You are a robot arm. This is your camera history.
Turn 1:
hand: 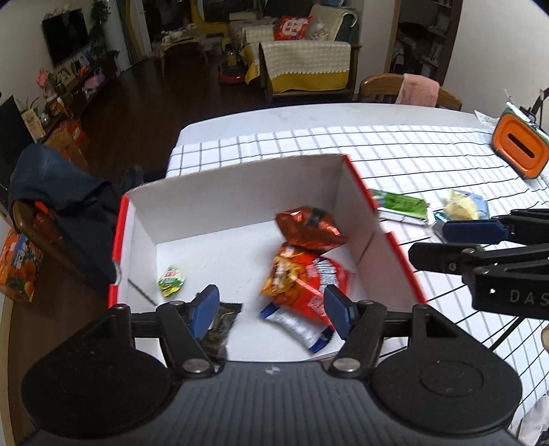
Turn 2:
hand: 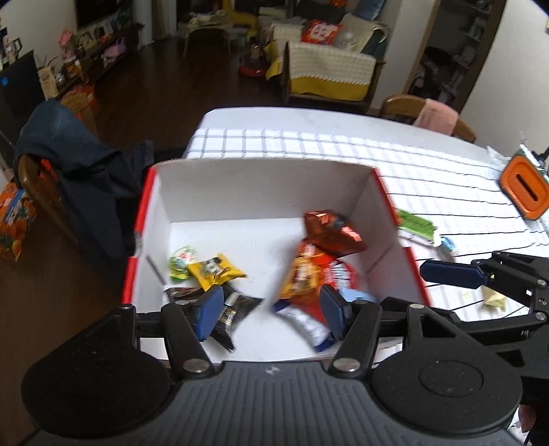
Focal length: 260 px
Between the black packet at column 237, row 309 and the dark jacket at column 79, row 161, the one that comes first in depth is the black packet.
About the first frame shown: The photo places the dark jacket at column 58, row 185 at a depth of 522 mm.
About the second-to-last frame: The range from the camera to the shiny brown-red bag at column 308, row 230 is 284 mm.
